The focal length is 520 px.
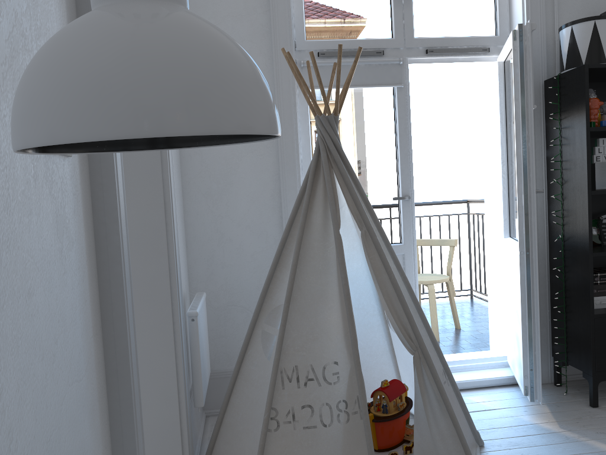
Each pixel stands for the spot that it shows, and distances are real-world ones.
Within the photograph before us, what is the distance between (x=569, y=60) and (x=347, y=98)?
1.13m

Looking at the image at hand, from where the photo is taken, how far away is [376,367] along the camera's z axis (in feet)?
8.39

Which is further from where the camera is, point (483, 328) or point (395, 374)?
point (483, 328)

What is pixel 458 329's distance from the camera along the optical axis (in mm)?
4108

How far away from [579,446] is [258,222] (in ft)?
5.85

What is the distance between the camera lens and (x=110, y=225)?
1067mm

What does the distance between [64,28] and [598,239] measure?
3042 mm

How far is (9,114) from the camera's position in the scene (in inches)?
27.7

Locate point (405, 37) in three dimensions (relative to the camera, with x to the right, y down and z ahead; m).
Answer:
(0.57, -1.08, 2.92)

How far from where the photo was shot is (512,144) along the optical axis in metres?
2.78

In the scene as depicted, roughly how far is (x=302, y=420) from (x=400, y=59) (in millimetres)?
2000

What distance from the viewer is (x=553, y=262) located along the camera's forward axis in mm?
2857

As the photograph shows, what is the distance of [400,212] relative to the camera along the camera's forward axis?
298 cm

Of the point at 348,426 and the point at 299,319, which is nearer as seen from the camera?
the point at 348,426

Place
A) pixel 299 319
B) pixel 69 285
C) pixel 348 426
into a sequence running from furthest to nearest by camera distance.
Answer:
pixel 299 319, pixel 348 426, pixel 69 285

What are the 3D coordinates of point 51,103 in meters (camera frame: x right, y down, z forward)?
(-0.16, -0.08, 0.32)

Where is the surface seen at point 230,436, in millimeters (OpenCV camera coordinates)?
(-288, 812, 2087)

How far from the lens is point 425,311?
4.81 metres

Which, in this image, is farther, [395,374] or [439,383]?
[395,374]

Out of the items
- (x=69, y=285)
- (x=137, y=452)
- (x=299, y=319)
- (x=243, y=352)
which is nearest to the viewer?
(x=69, y=285)

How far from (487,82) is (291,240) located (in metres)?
1.93

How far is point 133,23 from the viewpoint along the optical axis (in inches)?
13.3

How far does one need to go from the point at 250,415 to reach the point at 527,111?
1.83 metres
